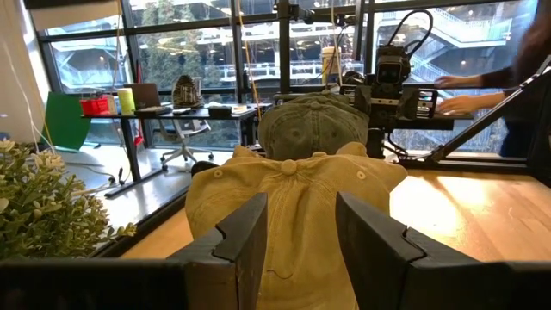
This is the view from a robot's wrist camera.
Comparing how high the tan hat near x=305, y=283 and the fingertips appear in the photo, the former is lower.
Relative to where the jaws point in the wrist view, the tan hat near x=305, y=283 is 12.7 centimeters down.
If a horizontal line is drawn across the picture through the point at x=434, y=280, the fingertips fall above it.
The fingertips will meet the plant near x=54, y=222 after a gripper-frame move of 18.5 centimeters to the left, 6.6 centimeters down and 8.8 centimeters forward.
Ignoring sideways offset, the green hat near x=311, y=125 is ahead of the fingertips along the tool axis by 34.2 centimeters.
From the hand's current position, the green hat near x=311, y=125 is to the right.
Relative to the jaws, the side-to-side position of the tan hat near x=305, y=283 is 1.3 centimeters to the right.
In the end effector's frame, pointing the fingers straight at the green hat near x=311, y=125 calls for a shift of 4.1 centimeters to the right and 4.8 centimeters down.
